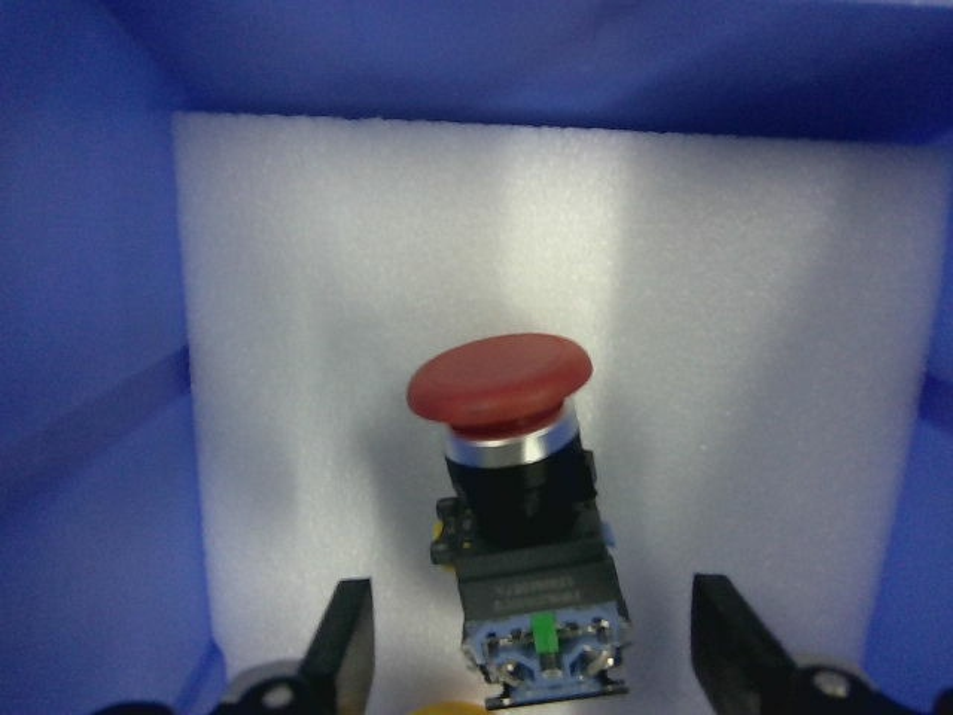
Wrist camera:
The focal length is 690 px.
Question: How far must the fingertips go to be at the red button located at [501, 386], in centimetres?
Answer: 6

